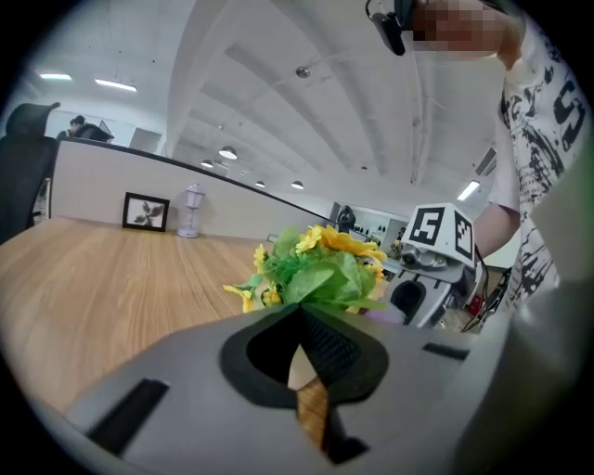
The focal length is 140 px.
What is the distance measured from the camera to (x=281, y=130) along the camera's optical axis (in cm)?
361.7

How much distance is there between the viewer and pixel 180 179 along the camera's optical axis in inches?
15.42

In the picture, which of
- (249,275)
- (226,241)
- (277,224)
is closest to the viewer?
(249,275)

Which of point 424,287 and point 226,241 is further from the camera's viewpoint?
point 226,241

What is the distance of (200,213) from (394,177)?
5.966 meters

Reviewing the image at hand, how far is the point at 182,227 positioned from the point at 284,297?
0.506 metres

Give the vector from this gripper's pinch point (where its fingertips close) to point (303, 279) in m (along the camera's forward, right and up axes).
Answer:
(0.019, -0.003, 0.013)

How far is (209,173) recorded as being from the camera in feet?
1.532

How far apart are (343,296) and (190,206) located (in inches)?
20.59

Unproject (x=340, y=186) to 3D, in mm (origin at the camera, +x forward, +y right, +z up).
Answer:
(5522, 1785, 2083)

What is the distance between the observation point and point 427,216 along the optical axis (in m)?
0.147

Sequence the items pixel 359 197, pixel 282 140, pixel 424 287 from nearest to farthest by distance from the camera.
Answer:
pixel 424 287, pixel 282 140, pixel 359 197

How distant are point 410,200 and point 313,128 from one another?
408.2 centimetres

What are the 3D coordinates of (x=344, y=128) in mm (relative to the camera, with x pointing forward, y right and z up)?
(2991, 1228, 2811)

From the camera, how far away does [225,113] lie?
290.9 centimetres

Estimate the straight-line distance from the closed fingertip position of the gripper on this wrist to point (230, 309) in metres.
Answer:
0.150

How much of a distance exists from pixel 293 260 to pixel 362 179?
19.840ft

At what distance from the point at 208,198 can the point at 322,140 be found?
443.2cm

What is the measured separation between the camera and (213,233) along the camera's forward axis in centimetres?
55.1

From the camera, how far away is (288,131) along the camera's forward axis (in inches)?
142.45

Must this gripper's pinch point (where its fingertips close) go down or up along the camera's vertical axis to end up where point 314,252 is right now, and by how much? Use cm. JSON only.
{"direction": "up", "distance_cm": 3.7}

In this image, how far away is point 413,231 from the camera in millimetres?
169

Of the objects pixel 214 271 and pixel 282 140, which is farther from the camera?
pixel 282 140

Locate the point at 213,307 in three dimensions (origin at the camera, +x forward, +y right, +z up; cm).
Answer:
(17.9, -12.7, -10.7)

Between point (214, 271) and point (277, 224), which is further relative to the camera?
point (277, 224)

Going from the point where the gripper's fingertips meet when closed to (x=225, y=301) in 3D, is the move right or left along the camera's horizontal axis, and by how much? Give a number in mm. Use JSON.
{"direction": "left", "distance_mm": 126}

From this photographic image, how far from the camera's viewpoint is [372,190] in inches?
195.02
